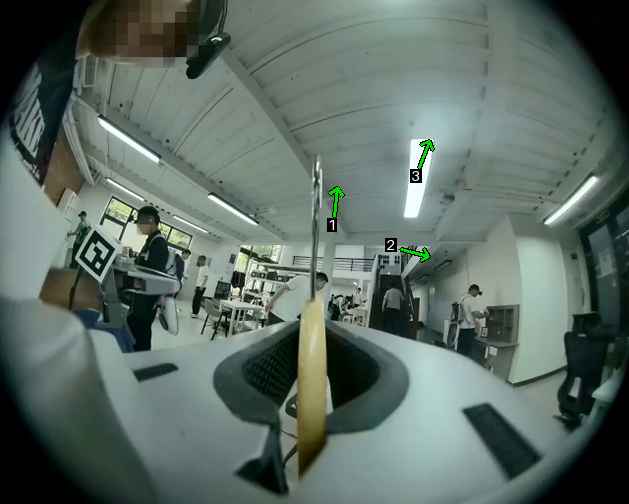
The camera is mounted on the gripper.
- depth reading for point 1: 2.1 m
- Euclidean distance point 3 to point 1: 1.4 m
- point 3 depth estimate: 0.8 m
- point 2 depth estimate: 3.3 m
